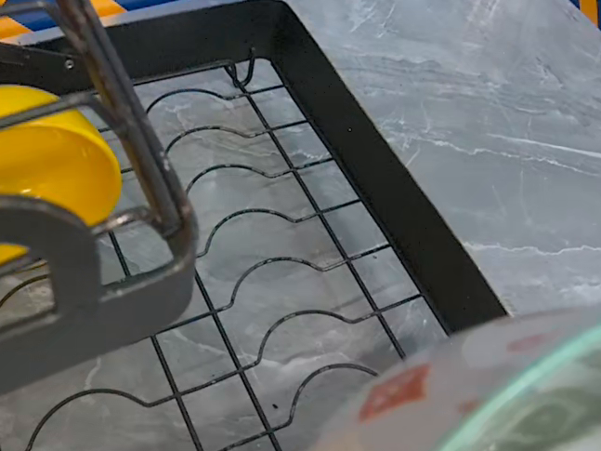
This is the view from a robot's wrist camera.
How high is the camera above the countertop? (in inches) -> about 13.3 in
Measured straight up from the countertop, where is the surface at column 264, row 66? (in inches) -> about 0.8 in
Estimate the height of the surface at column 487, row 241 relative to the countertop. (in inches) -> about 0.0 in
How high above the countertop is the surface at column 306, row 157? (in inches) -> about 0.6 in
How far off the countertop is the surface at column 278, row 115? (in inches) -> about 0.7 in
